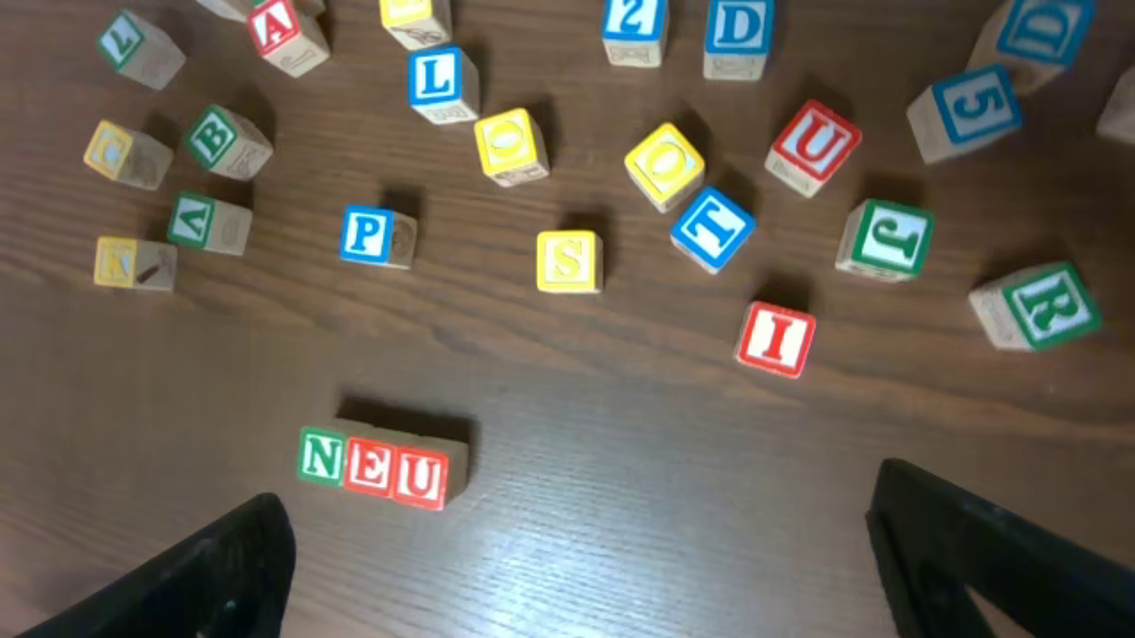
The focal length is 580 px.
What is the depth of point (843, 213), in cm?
29.2
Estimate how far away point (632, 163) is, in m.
0.29
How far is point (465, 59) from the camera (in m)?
0.31
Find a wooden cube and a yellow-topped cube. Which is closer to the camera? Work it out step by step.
Wooden cube: pixel (128, 156), depth ≈ 35.6 cm
Yellow-topped cube: pixel (664, 160), depth ≈ 28.3 cm
Comparison: 28.3 < 35.6
Answer: yellow-topped cube
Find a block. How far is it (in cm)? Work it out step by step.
Pixel: (813, 147)
Endpoints: (785, 128), (837, 168)
Apparent size = √((837 - 785)² + (168 - 128)²) = 66 px
Physical size ≈ 3.0 cm
Depth = focal length · physical size / apparent size = 580 · 3.0 / 66 = 26.4 cm
